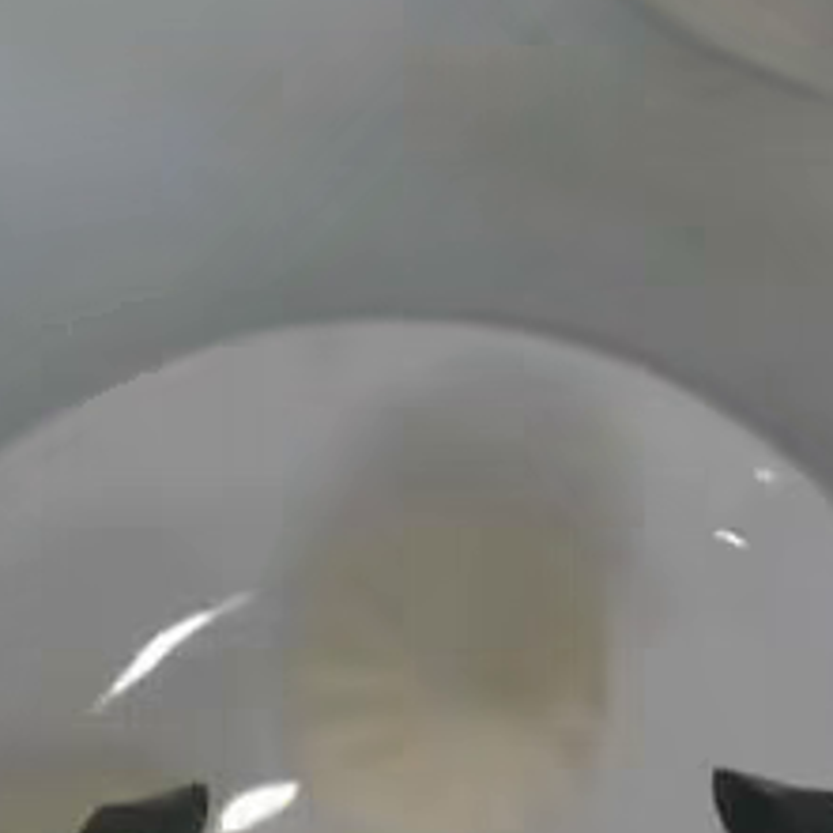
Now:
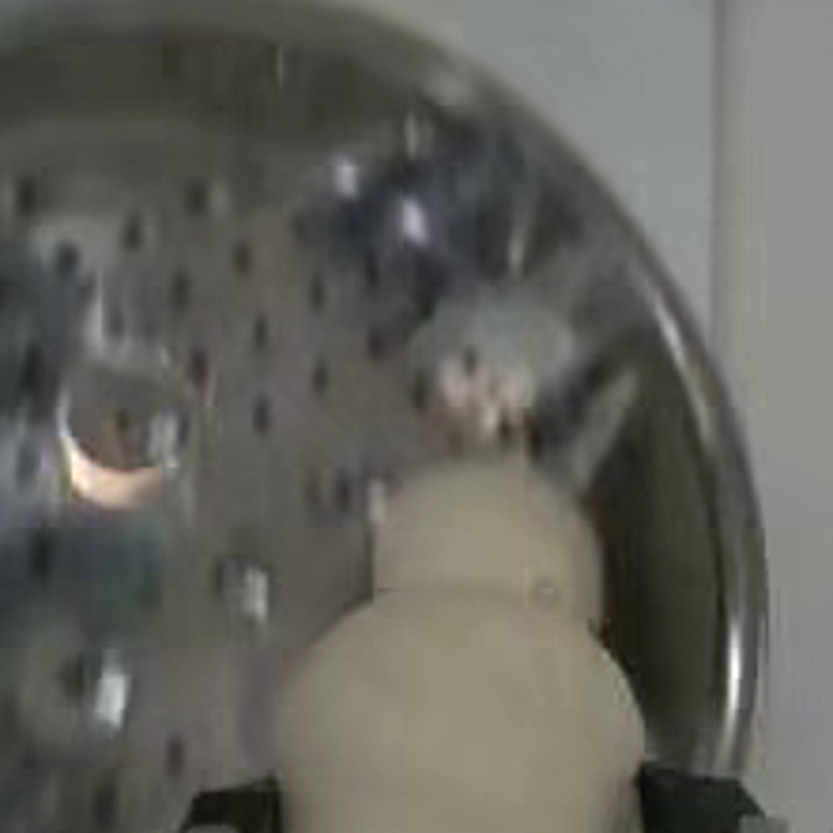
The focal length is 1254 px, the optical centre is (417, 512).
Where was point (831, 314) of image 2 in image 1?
out of view
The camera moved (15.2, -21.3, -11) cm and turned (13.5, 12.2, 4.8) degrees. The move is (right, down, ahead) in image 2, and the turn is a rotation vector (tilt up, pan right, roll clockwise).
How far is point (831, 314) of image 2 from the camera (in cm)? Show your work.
Same point in image 1: out of view, so can't triangulate
Depth ≈ 61.4 cm
